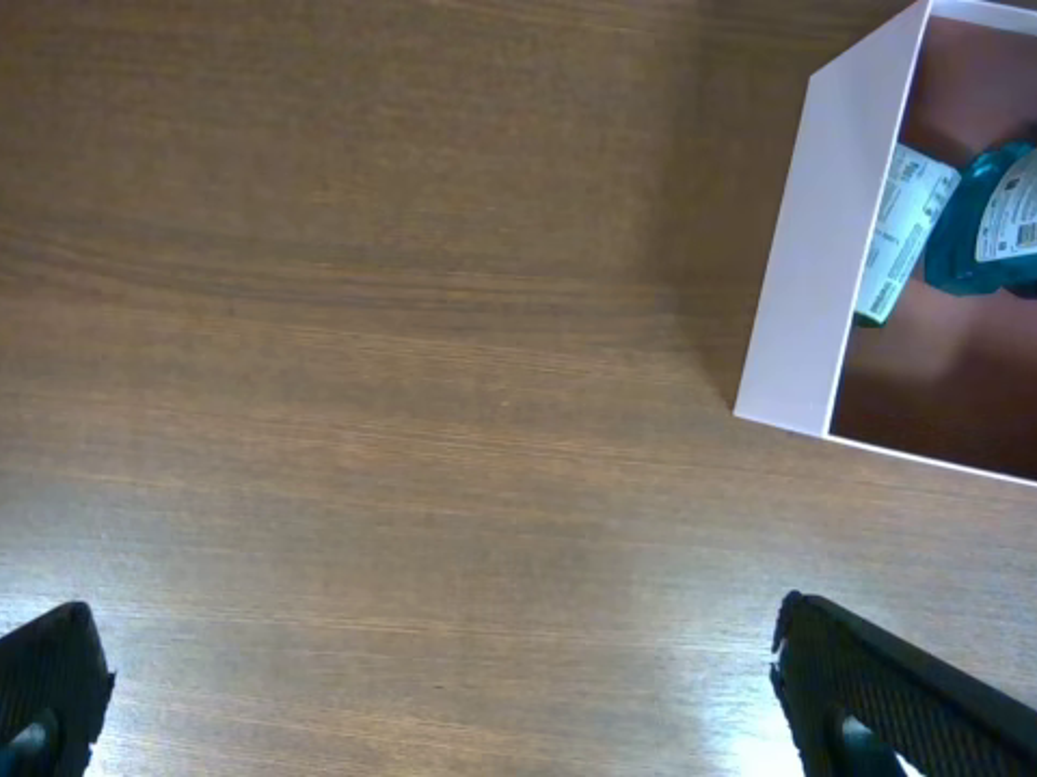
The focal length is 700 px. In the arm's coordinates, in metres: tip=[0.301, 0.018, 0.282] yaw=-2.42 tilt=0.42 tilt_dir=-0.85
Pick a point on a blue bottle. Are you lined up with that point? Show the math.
Blue bottle: at (1035, 236)
Spot straight below the gripper: (447, 432)
Error right in the picture: about 0.262 m
Error up in the picture: about 0.098 m
Picture right, in the arm's axes = (cos(yaw), sin(yaw)) = (cos(-2.42), sin(-2.42)) = (-0.751, -0.661)
Picture up, in the arm's axes = (-sin(yaw), cos(yaw)) = (0.661, -0.751)
Move = error right * picture right + error up * picture up = 0.262 * (-0.751, -0.661) + 0.098 * (0.661, -0.751) = (-0.132, -0.247) m
Goal = tip + move = (0.301, 0.018) + (-0.132, -0.247) = (0.169, -0.229) m
Length of the move = sqrt((-0.132)^2 + (-0.247)^2) = 0.280 m
Lined up (within 0.02 m)? 0.280 >= 0.02, so no
